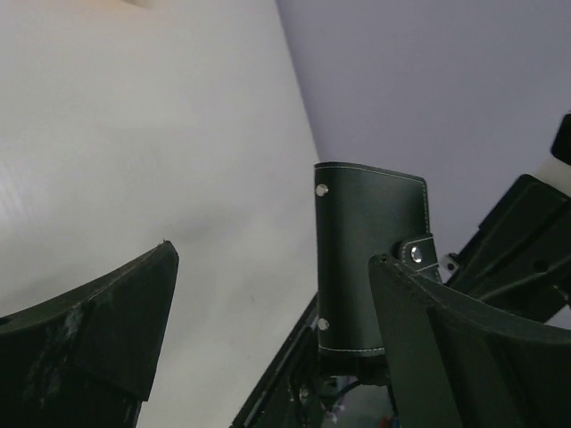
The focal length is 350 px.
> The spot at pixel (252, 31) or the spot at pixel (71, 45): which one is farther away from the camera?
spot at pixel (252, 31)
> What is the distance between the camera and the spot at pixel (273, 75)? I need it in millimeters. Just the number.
625
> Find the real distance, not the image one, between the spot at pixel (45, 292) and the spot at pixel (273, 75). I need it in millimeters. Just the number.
521
